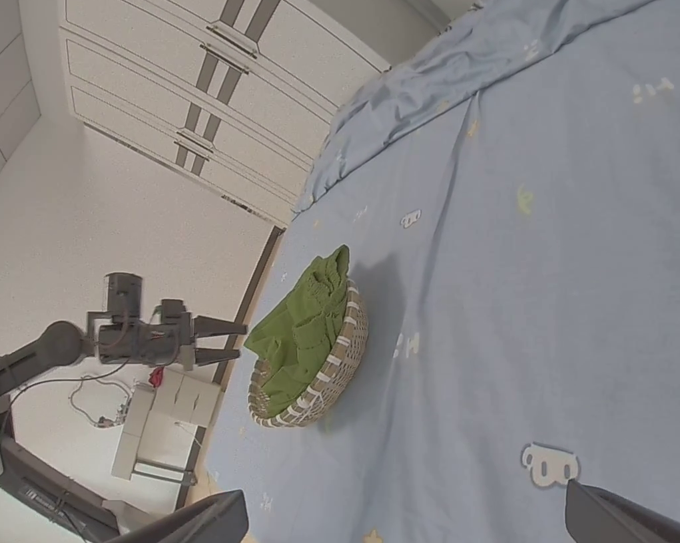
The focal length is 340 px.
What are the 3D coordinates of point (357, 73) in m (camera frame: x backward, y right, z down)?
(-1.303, 0.051, -0.787)

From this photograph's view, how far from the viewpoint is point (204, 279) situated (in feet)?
10.61

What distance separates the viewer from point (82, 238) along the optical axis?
2.78 meters

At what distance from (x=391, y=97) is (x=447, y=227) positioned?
53.6cm

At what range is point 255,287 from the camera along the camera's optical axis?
3.47 m

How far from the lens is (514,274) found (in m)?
0.34

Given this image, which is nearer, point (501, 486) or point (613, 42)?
point (501, 486)

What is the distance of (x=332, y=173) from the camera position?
1.08m

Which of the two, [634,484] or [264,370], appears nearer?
[634,484]

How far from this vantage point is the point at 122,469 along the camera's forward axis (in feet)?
8.22

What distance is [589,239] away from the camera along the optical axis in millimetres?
274

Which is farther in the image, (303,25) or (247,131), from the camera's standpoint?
(247,131)

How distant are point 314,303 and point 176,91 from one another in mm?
1679

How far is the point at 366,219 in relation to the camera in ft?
2.45

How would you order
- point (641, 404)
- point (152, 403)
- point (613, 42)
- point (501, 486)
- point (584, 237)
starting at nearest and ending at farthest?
1. point (641, 404)
2. point (501, 486)
3. point (584, 237)
4. point (613, 42)
5. point (152, 403)

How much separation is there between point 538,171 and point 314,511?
0.55 m

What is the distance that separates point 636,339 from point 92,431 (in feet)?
12.41

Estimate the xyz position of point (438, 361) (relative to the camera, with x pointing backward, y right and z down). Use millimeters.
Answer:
(-369, 110, 100)

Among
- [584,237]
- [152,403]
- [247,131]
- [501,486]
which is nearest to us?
[501,486]

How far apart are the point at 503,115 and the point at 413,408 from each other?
467 mm

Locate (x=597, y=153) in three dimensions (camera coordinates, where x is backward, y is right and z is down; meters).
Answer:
(-0.309, 0.272, -0.140)

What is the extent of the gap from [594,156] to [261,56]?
142.9 cm

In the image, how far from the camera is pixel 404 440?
352mm
